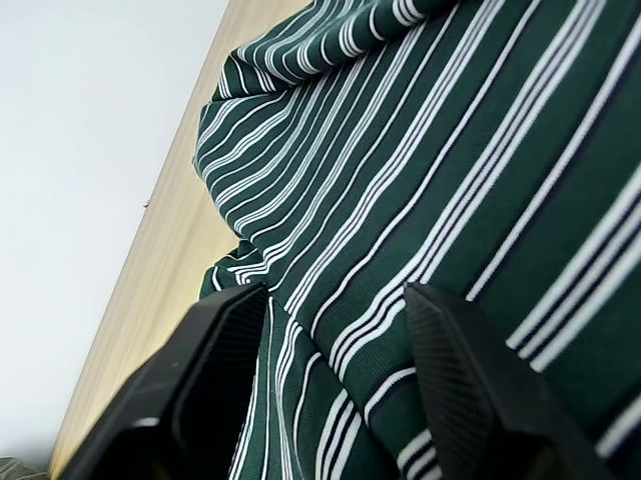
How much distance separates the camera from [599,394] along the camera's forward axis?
0.060 meters

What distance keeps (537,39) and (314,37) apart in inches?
5.65

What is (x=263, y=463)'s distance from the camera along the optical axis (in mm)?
135

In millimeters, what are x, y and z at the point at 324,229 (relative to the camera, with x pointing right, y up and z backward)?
(-1, 15, -154)

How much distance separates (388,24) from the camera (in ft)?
0.486

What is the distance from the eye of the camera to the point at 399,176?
129mm

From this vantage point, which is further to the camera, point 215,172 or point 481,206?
point 215,172

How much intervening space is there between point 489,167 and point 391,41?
0.099 m

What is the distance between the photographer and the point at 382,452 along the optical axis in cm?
9.1

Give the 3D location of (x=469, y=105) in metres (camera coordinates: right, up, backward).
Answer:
(0.053, 0.057, -0.113)

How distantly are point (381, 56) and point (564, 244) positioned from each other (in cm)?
13.4

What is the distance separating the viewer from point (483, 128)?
106 millimetres

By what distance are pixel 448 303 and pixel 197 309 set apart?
6.1 centimetres

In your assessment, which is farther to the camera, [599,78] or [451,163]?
[451,163]

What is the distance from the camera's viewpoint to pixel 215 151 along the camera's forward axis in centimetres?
27.4

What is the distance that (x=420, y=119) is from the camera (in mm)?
129

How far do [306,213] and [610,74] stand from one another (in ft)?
0.423

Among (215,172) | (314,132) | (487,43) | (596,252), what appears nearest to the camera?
(596,252)

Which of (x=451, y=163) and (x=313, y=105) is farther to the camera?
(x=313, y=105)

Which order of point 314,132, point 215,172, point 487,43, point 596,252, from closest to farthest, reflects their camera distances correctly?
point 596,252 < point 487,43 < point 314,132 < point 215,172

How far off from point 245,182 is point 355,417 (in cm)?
18.7

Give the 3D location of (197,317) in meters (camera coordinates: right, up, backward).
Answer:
(-0.029, -0.013, -0.070)

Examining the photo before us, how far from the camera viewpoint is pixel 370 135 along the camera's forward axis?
151 mm
